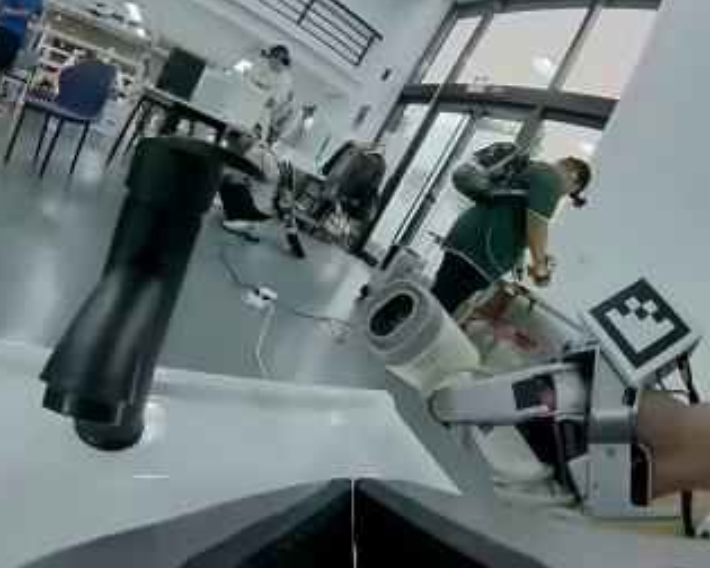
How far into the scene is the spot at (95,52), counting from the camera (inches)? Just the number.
170.5
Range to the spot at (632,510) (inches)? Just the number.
5.5
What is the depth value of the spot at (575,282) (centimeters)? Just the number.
222.9
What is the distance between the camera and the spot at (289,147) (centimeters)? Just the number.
570.9
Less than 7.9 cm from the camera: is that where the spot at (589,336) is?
No
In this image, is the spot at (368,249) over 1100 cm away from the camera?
No
